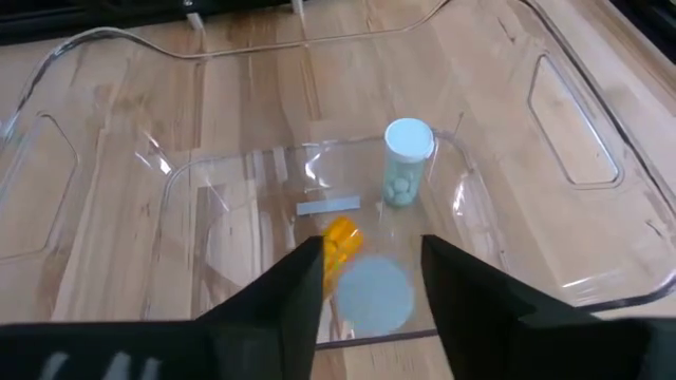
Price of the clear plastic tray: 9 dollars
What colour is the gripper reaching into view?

Black

Compare the depth of point (646, 175) and the spot at (340, 242). Which is farther?

point (646, 175)

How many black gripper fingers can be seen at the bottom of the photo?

Two

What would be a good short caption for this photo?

Robot gripper over a clear plastic tray

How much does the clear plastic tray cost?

9 dollars

